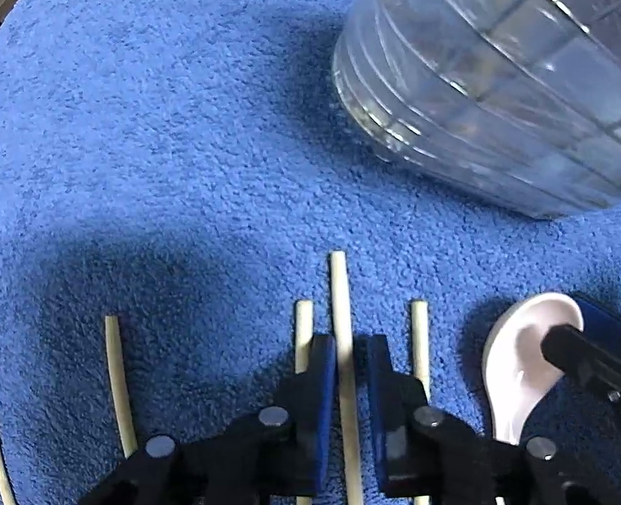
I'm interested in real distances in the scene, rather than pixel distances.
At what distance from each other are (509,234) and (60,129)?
0.195 meters

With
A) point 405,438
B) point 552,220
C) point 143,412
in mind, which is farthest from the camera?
point 552,220

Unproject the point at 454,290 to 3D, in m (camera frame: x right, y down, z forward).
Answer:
(0.058, 0.015, 0.140)

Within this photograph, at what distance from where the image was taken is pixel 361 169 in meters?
0.137

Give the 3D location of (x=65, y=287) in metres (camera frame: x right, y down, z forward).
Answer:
(-0.087, 0.012, 0.109)

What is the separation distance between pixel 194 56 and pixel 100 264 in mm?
87

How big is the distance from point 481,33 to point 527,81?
16mm

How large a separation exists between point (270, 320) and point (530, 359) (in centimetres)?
10.7

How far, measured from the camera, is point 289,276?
12.7 cm

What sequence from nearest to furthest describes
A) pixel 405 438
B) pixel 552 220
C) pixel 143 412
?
pixel 405 438 < pixel 143 412 < pixel 552 220

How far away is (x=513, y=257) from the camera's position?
149 mm

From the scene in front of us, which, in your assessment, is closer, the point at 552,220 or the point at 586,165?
the point at 586,165

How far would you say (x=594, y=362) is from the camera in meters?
0.102

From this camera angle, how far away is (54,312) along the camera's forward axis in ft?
0.350

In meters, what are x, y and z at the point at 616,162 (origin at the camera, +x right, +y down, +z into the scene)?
(0.094, -0.028, 0.083)

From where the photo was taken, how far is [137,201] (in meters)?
0.118

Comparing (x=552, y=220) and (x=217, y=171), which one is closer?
(x=217, y=171)

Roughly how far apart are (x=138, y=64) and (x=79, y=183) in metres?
0.052

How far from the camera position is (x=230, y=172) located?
0.418 feet

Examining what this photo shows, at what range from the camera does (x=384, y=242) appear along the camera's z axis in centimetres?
13.6

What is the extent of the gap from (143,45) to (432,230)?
142 millimetres

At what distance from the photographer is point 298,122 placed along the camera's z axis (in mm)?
134

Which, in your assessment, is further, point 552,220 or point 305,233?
point 552,220
